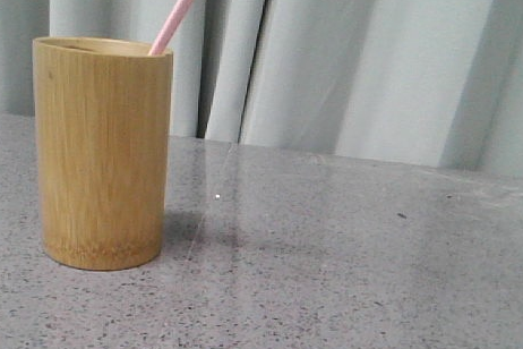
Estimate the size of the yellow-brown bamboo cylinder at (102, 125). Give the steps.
Actual size ≈ 14.7 cm
Edges: (102, 39), (102, 269)
Size in pixels = 269 - 39 = 230 px
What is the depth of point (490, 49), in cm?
60.2
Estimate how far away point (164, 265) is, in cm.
35.8
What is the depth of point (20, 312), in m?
0.294
